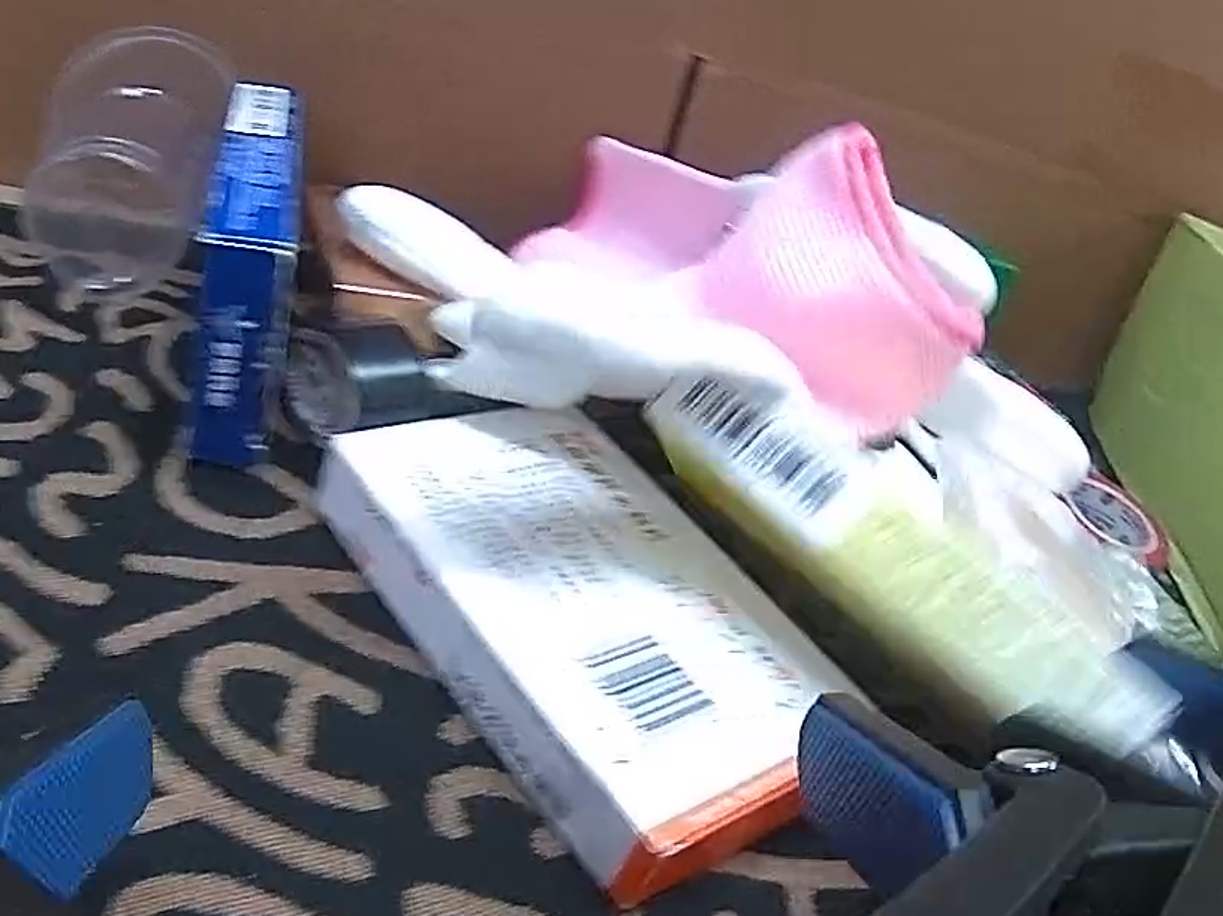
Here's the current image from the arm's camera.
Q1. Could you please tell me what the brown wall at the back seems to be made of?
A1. It seems to be made of cardboard.

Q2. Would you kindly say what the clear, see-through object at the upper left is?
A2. A clear plastic cup

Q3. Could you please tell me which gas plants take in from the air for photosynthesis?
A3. Carbon dioxide

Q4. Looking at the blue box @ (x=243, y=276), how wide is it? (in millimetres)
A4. 20mm.

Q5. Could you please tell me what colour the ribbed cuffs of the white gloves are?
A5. Pink

